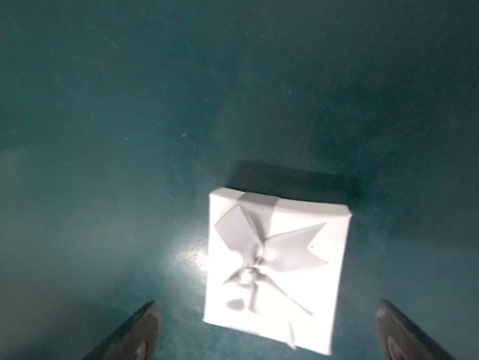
(1) i need the depth for the lid located at [275, 269]
Measure in cm.
Solution: It's roughly 11.5cm from the lens.
(2) The lid located at [275, 269], left or right of the fingertips, and how much (cm)?
Solution: 0.5cm to the right to line up with the lid located at [275, 269].
